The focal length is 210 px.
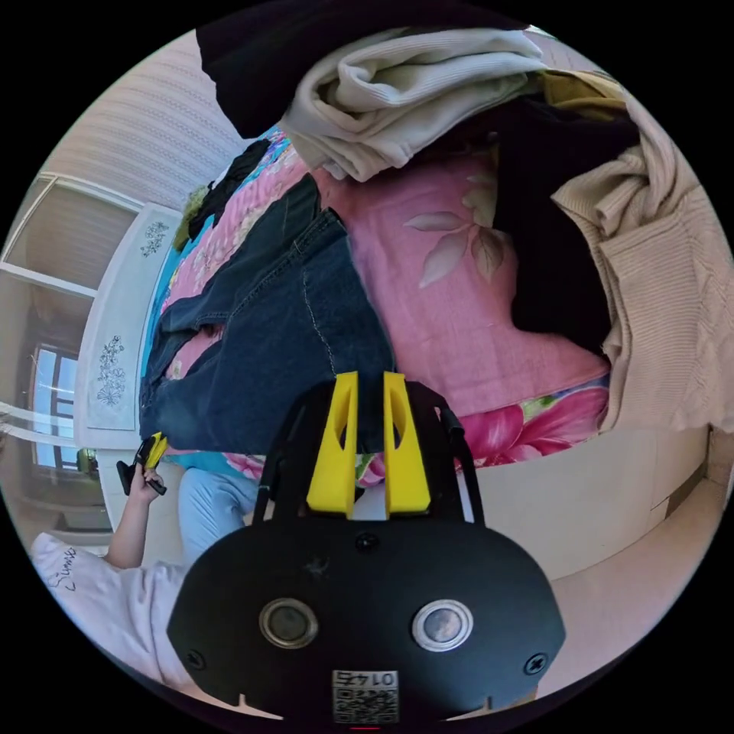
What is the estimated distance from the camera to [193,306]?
1.533 feet

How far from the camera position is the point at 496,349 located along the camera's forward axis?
0.511 ft

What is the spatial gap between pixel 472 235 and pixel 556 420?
0.183 m

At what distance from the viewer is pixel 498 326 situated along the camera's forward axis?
0.508 feet

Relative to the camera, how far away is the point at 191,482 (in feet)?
1.541

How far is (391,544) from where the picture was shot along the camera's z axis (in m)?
0.043

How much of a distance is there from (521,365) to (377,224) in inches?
8.22

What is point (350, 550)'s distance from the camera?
0.042 m

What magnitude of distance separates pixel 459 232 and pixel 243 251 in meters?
0.449

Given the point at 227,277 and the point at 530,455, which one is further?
the point at 227,277

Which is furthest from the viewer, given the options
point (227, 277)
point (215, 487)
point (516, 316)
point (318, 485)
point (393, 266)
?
point (215, 487)

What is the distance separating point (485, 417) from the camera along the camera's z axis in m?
0.165

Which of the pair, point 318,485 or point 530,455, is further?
point 530,455

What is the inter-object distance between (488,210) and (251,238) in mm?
462

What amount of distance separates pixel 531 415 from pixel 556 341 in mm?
66

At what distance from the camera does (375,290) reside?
0.203 meters

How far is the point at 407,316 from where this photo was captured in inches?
7.31

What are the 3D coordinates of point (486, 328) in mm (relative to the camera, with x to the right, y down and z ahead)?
(97, -38, 158)

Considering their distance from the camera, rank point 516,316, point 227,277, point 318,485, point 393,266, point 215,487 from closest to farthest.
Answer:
point 318,485 → point 516,316 → point 393,266 → point 227,277 → point 215,487

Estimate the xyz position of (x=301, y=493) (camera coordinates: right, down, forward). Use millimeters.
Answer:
(-22, 38, 60)

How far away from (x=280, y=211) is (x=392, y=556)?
0.489 m

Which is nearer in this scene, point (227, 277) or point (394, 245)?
point (394, 245)

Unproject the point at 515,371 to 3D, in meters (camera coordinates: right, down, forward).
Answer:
(0.120, -0.002, 0.151)
